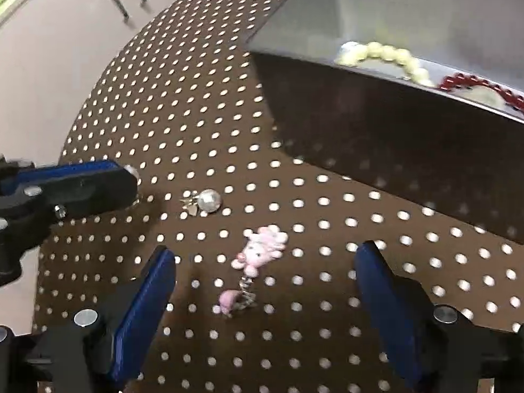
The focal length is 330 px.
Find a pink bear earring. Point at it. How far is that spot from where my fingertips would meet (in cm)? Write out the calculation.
Where the fingertips would meet: pixel (264, 262), depth: about 12.9 cm
Pink bear earring: pixel (266, 245), depth: about 14.7 cm
Forward = object depth - fingertip depth = 14.7 - 12.9 = 1.8 cm
Right of the fingertips: about 0.1 cm
Down from the fingertips: about -0.3 cm
Distance = sqrt(forward^2 + right^2 + down^2) = sqrt(1.8^2 + 0.1^2 + (-0.3)^2) = 1.8 cm
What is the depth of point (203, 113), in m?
0.204
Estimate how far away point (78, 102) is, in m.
0.712
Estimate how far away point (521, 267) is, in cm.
10.7
